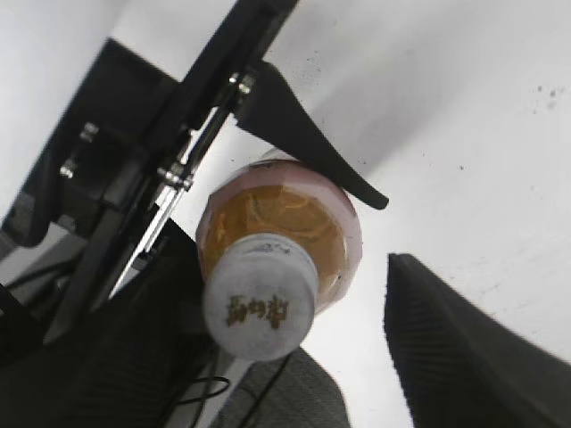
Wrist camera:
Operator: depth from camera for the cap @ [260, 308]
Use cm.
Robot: The camera is 11.0cm from the cap @ [260, 308].
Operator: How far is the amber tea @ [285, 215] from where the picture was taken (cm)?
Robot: 14.3cm or so.
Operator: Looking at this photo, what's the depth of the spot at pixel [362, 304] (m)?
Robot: Roughly 0.337m.
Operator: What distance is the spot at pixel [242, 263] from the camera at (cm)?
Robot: Depth: 11.1cm.
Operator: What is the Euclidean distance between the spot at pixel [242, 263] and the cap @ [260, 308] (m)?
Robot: I get 0.012m.
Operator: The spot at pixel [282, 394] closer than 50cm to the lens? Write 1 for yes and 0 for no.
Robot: 0
